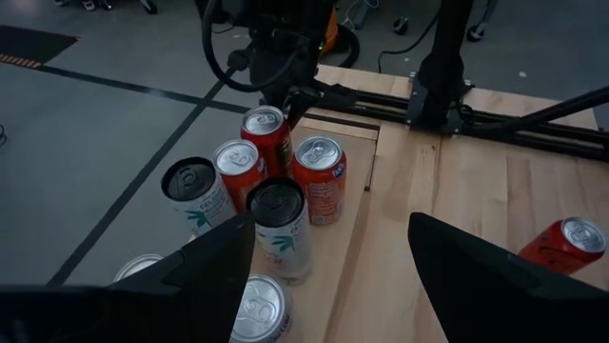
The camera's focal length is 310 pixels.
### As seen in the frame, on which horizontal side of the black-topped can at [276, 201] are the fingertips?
Right

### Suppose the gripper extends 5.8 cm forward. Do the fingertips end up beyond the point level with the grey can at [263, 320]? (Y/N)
N

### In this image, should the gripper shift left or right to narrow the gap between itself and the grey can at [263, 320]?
Left

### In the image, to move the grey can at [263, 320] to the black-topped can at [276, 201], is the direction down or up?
Up

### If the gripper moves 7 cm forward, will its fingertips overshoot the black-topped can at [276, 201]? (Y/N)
N

